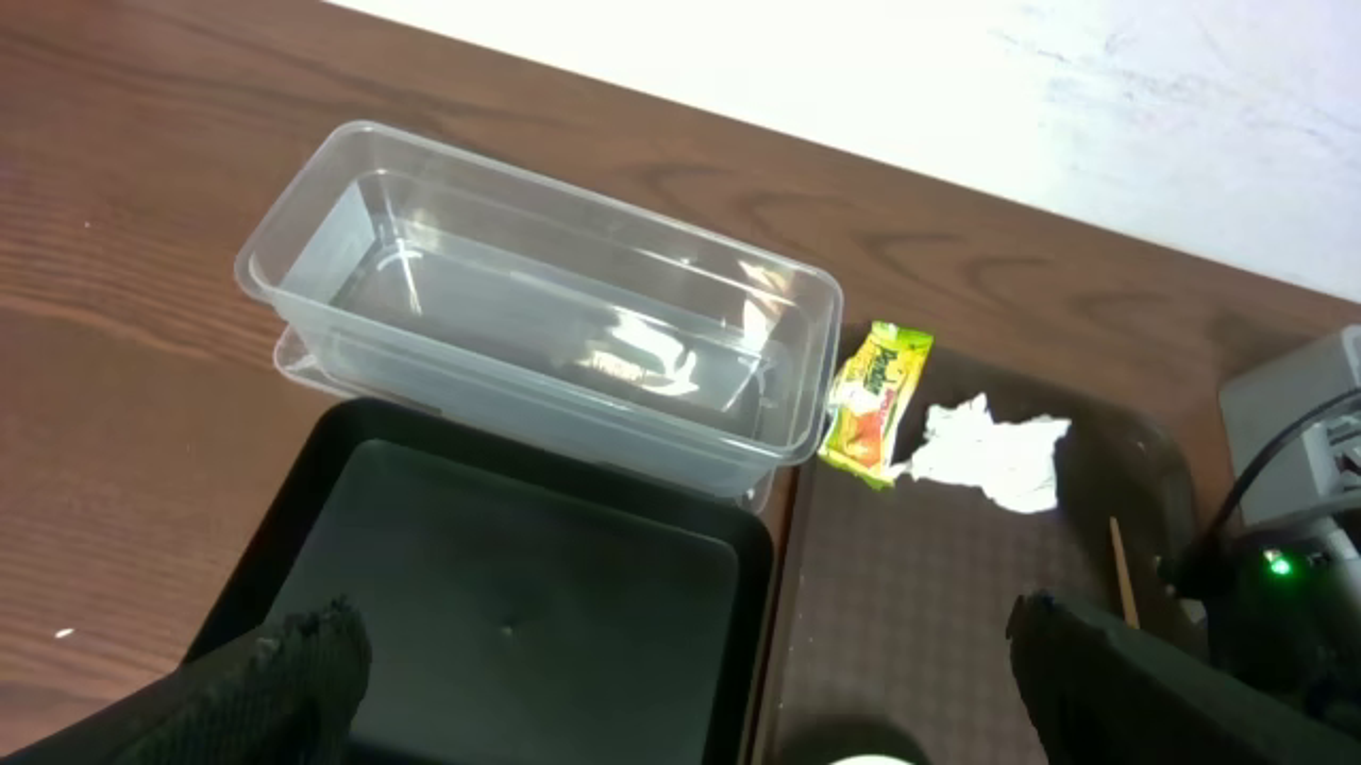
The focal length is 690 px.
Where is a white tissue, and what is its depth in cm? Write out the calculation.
Pixel: (981, 453)
Endpoints: (927, 430), (1053, 469)
Apparent size = √((1053 - 927)² + (469 - 430)²) = 132 px
True size ≈ 9.0 cm
Distance from the camera = focal length × true size / apparent size = 690 × 9.0 / 132 = 47.0 cm
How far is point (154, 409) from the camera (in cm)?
40.9
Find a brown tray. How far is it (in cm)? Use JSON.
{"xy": [915, 564], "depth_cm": 45.3}
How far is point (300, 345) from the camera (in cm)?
44.3
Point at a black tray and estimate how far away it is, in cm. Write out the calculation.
Pixel: (556, 585)
Endpoints: (252, 544), (748, 695)
Apparent size = √((748 - 252)² + (695 - 544)²) = 518 px
True size ≈ 27.5 cm
Distance from the camera = focal length × true size / apparent size = 690 × 27.5 / 518 = 36.6 cm
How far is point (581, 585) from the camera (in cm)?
40.4
